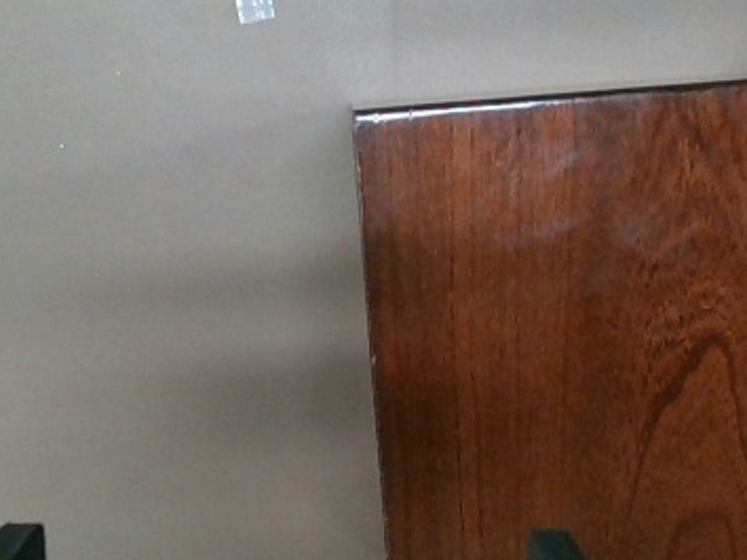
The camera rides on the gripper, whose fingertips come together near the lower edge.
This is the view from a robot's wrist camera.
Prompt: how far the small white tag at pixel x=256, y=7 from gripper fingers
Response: 44.3 centimeters

